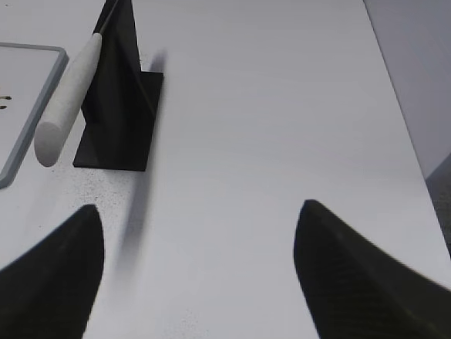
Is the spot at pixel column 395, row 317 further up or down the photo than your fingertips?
down
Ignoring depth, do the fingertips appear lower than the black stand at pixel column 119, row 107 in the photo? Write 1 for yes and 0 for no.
1
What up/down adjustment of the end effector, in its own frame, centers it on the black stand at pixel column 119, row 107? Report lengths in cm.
down: 4.3 cm
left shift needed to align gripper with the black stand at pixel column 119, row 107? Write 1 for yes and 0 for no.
1
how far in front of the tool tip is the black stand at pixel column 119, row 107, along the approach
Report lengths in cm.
about 27.6 cm
